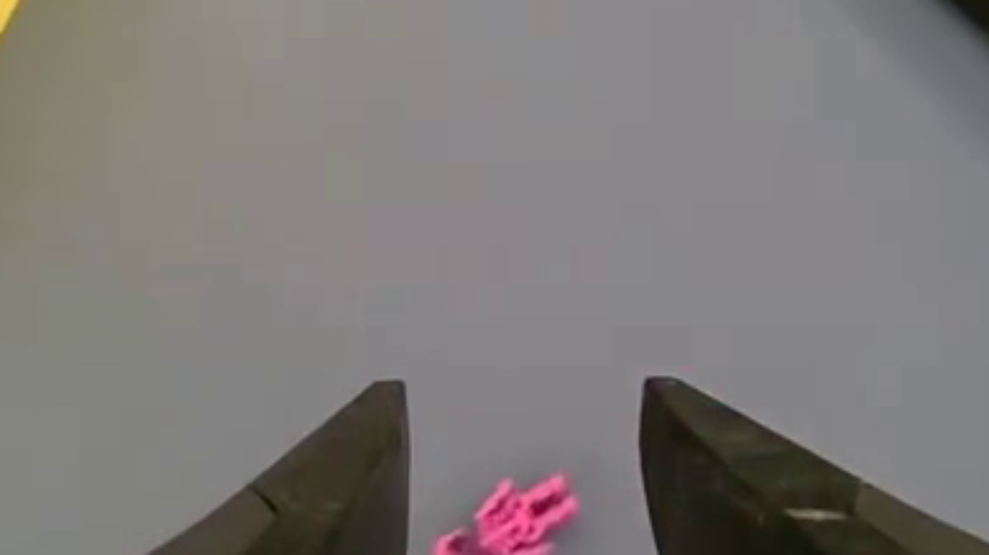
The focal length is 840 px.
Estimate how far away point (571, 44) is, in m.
0.24
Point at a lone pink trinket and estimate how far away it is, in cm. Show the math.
Location: (502, 525)
Edge pixels: (432, 547), (579, 501)
Span in pixels = √((579 − 432)² + (547 − 501)²) = 154 px
Physical span ≈ 3.5 cm
Depth = focal length × physical span ÷ span in pixels = 840 × 3.5 ÷ 154 = 19.1 cm
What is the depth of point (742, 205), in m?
0.22
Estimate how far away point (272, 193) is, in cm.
22.2
